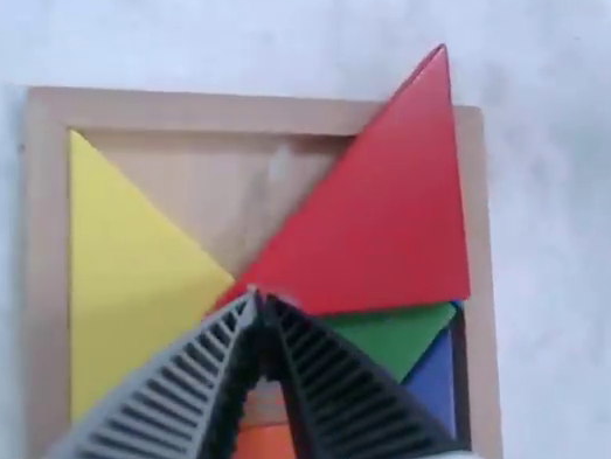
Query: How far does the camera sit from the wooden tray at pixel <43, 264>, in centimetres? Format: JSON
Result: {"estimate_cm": 12.7}
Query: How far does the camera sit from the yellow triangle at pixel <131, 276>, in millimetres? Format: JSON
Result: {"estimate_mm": 131}
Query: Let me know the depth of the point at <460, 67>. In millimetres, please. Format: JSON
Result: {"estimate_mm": 162}
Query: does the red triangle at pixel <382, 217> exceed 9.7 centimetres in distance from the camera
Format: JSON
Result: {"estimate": true}
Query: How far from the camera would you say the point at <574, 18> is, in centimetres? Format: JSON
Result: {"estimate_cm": 17.3}
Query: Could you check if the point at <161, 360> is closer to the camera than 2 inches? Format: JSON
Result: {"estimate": false}
